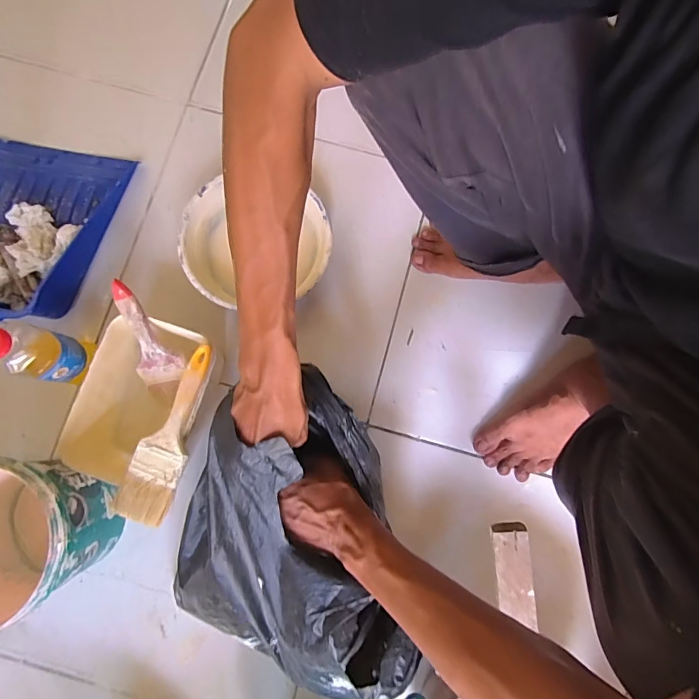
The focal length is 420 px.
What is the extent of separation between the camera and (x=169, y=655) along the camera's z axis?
0.54 metres

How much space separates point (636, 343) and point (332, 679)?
16.81 inches

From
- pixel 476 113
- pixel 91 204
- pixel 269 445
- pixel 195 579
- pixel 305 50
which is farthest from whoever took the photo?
pixel 91 204

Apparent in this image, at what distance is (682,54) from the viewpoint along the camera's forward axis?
7.43 inches

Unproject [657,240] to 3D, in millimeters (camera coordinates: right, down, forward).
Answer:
(183, -65, 251)

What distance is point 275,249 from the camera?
0.32 meters

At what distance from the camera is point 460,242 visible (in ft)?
1.71

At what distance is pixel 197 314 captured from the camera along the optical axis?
0.61 meters

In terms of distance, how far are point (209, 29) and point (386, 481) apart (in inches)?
39.44

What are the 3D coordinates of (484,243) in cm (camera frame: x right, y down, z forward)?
(16.4, -12.9, 51.5)

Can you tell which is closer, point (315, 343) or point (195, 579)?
point (195, 579)

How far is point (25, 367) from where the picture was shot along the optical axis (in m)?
0.46

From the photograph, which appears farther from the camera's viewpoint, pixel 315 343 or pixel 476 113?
pixel 315 343

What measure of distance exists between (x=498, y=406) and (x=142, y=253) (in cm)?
56.6

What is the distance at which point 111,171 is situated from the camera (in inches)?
25.02

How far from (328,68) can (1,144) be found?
64.9 cm

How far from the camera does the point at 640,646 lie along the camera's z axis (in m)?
0.23

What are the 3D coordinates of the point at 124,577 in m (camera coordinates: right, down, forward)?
(-0.293, 0.298, 0.552)

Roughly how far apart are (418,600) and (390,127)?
35.6 cm

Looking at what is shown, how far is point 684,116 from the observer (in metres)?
0.20

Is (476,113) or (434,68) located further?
(476,113)

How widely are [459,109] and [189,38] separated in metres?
0.94

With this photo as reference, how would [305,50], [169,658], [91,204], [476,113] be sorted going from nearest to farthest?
[305,50], [476,113], [169,658], [91,204]
